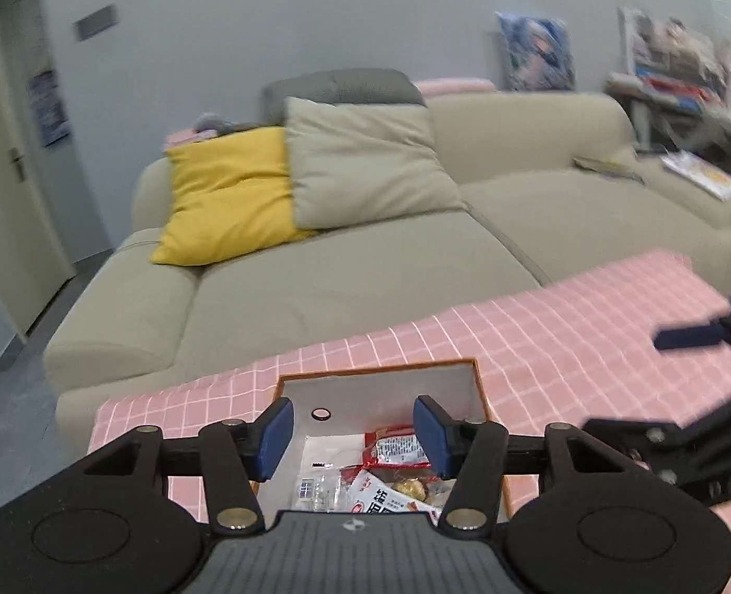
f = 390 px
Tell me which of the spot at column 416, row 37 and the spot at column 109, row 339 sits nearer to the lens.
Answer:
the spot at column 109, row 339
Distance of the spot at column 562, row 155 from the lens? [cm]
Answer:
about 124.7cm
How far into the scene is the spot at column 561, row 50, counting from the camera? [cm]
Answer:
about 117.3cm
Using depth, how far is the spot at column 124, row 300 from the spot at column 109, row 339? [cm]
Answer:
about 13.1cm
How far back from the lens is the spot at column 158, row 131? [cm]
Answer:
about 117.1cm
